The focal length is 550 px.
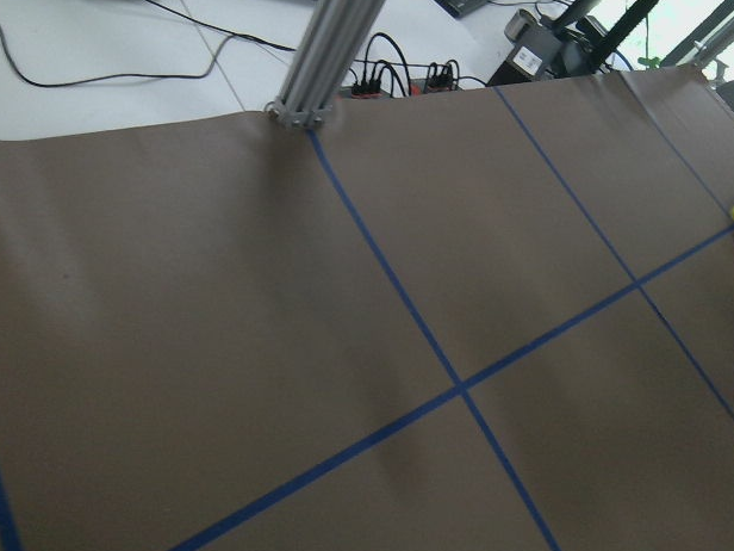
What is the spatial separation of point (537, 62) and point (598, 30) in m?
0.384

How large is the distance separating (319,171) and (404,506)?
0.381 m

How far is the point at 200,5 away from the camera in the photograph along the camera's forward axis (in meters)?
0.884

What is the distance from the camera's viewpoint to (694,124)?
1.206 m

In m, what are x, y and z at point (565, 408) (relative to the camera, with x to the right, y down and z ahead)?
(0.230, 0.154, 0.639)

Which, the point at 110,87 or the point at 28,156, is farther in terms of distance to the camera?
the point at 110,87

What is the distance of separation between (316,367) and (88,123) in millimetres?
431

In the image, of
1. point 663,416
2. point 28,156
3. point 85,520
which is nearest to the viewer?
point 85,520

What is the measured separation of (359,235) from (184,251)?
19.8 centimetres

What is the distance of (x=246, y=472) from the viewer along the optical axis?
17.99 inches

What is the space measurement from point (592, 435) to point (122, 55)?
78.1 centimetres

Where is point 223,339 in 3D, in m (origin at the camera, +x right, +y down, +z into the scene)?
(-0.131, 0.058, 0.506)

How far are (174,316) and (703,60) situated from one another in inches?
57.79

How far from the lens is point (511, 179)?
0.818 m

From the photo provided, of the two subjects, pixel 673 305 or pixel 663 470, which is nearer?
pixel 663 470

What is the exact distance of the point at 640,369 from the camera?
0.730m

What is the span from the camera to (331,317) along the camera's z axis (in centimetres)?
56.6

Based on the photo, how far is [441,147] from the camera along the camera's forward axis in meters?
0.783

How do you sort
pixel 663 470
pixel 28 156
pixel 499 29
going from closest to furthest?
pixel 28 156
pixel 663 470
pixel 499 29

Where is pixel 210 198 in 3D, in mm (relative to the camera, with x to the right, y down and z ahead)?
(-163, -80, 575)

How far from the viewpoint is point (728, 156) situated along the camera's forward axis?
1203 millimetres

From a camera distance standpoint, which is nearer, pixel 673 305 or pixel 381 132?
pixel 381 132

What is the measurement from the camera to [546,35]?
3.937ft
